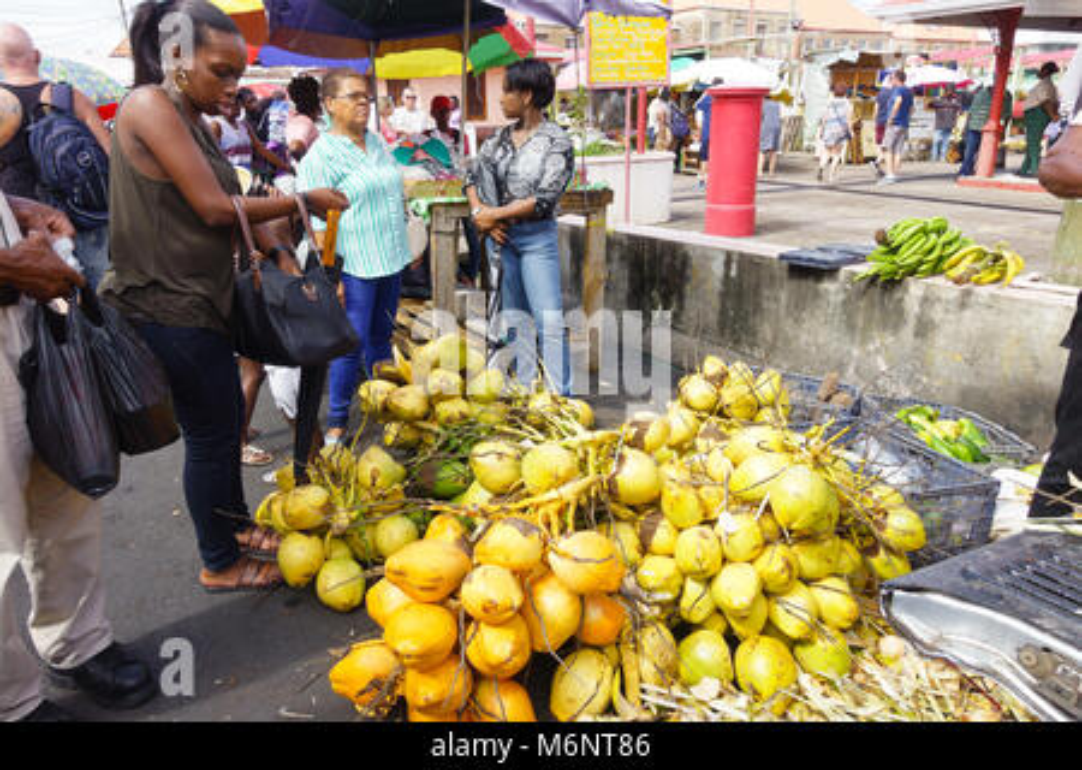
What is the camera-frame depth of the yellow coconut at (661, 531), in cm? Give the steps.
Edges: (657, 513), (657, 554)
Real size across the view ≈ 13.6 cm
Size in the image = 554 − 513 = 41 px
Focal length ≈ 710 px
Distance from the camera = focal length × real size ÷ size in the image = 710 × 13.6 ÷ 41 = 235.5 cm
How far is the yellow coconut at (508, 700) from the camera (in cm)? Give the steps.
Edges: (470, 705), (534, 707)
Real size across the view ≈ 17.8 cm
Size in the image = √((534 − 470)² + (707 − 705)²) = 64 px
Distance from the camera = focal length × real size ÷ size in the image = 710 × 17.8 ÷ 64 = 197.5 cm
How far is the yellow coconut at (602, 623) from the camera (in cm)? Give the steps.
Edges: (602, 593), (602, 647)
Real size across the view ≈ 15.8 cm
Size in the image = 647 − 593 = 54 px
Distance from the camera = focal length × real size ÷ size in the image = 710 × 15.8 ÷ 54 = 207.7 cm
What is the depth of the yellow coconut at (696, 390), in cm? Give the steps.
Edges: (677, 394), (719, 394)
Real size across the view ≈ 19.6 cm
Size in the image = 719 − 677 = 42 px
Distance from the camera = focal length × real size ÷ size in the image = 710 × 19.6 ÷ 42 = 331.3 cm
